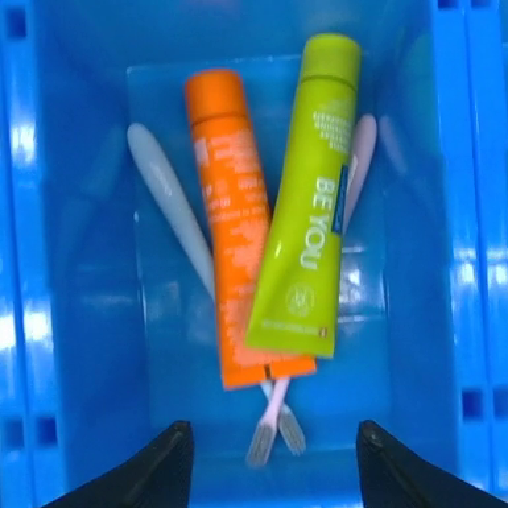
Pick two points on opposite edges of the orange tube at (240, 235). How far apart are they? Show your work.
Physical span ≈ 14.9 cm
Edge pixels: (207, 72), (270, 378)
Span in pixels = √((270 - 207)² + (378 - 72)²) = 312 px
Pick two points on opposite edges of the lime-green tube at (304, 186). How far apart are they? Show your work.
Physical span ≈ 14.8 cm
Edge pixels: (289, 351), (318, 34)
Span in pixels = √((318 - 289)² + (351 - 34)²) = 318 px
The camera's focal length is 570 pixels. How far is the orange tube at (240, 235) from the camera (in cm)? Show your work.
Depth = focal length · physical span / span in pixels = 570 · 14.9 / 312 = 27.2 cm
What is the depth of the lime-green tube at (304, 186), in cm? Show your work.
Depth = focal length · physical span / span in pixels = 570 · 14.8 / 318 = 26.5 cm
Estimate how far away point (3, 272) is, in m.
0.187
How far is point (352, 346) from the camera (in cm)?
29.7
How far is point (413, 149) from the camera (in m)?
0.226
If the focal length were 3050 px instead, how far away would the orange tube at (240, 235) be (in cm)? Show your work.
Depth = focal length · physical span / span in pixels = 3050 · 14.9 / 312 = 145.7 cm
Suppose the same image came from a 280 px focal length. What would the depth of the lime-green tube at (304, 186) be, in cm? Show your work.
Depth = focal length · physical span / span in pixels = 280 · 14.8 / 318 = 13.0 cm
